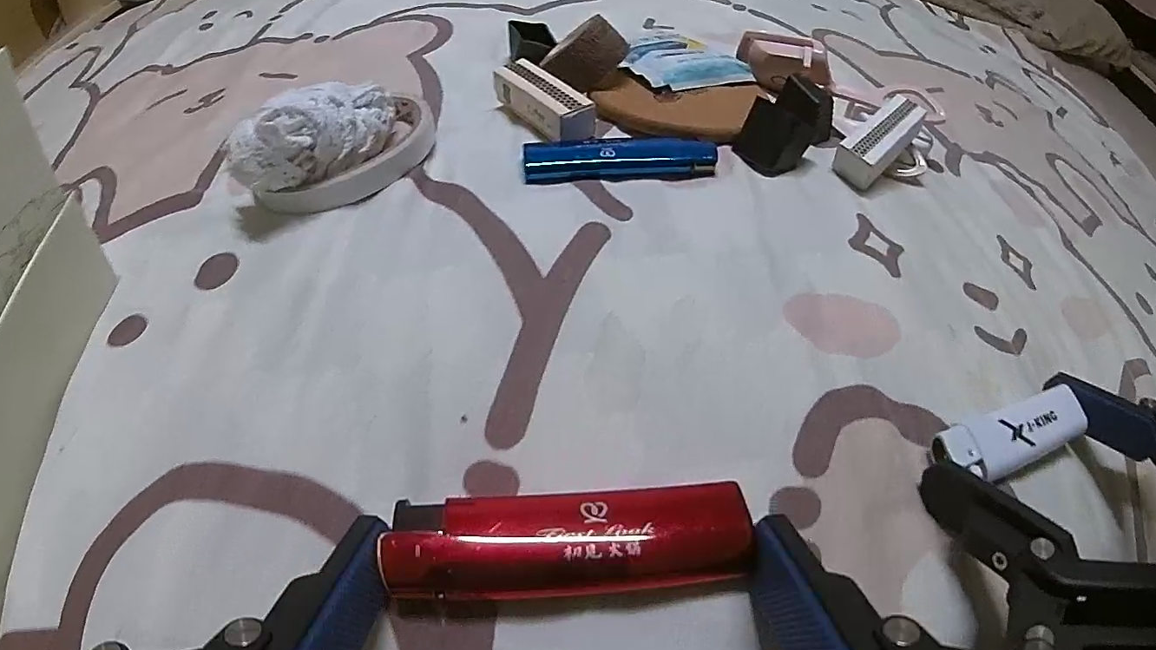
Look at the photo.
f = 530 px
**Measure the width of the glossy red lighter at pixel column 574, row 544 from the image. Measure in metres.**
~0.022m.

**How far is it from the bedspread at pixel column 477, row 332 over to the glossy red lighter at pixel column 574, row 544 in metres?**
~0.074m.

